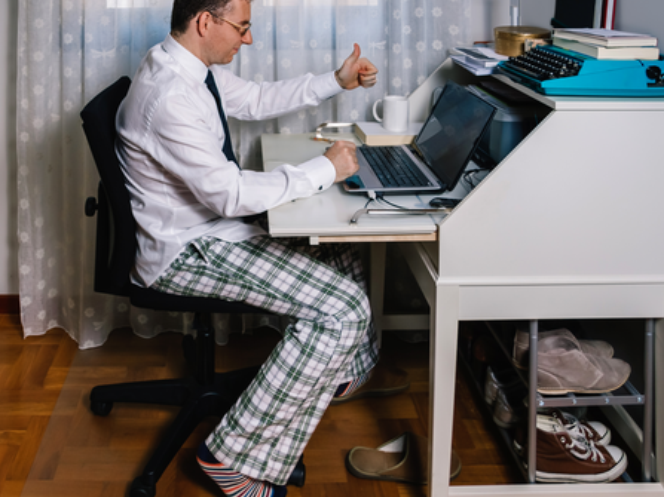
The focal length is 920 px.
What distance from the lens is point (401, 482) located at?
7.58ft

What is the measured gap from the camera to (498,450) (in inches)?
96.7

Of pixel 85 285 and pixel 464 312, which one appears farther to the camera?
pixel 85 285

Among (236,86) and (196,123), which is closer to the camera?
(196,123)

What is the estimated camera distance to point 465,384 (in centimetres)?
284

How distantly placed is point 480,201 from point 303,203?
0.39 metres

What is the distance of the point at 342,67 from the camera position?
8.83ft

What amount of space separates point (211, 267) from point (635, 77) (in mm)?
1019

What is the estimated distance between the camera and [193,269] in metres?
2.20

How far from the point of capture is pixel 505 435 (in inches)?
94.9

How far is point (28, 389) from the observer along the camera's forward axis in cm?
271

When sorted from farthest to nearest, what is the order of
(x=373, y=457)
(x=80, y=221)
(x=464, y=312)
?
(x=80, y=221) → (x=373, y=457) → (x=464, y=312)

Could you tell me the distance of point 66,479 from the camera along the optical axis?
2.24 meters

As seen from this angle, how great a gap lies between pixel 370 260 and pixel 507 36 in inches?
32.1

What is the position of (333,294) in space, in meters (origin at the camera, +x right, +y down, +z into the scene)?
(0.00, 0.11, 2.15)

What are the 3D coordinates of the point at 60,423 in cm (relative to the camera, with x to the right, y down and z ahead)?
(-75, 49, 251)

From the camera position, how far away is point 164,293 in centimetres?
223

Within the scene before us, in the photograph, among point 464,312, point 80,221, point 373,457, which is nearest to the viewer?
point 464,312

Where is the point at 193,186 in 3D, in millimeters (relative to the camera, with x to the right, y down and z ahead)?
(-311, -141, 2061)

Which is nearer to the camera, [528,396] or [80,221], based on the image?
[528,396]

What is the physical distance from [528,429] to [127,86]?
1296 millimetres

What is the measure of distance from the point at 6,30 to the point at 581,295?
2.05m

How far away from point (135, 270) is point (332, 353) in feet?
1.77
